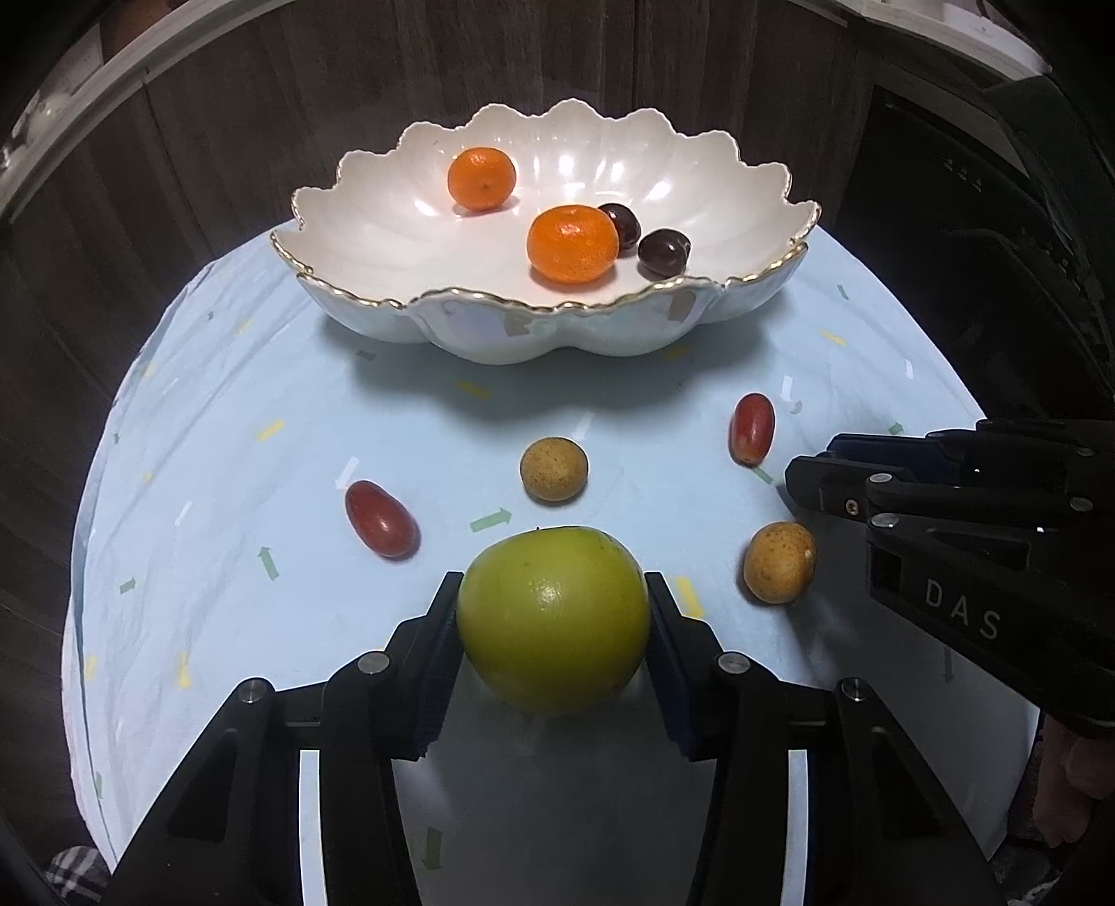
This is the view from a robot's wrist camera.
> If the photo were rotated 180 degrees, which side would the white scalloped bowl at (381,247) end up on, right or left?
right
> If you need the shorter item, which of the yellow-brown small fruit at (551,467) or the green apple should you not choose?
the green apple
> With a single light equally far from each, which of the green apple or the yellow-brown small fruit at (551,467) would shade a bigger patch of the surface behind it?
the green apple
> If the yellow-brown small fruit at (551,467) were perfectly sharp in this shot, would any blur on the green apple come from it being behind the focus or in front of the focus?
in front of the focus
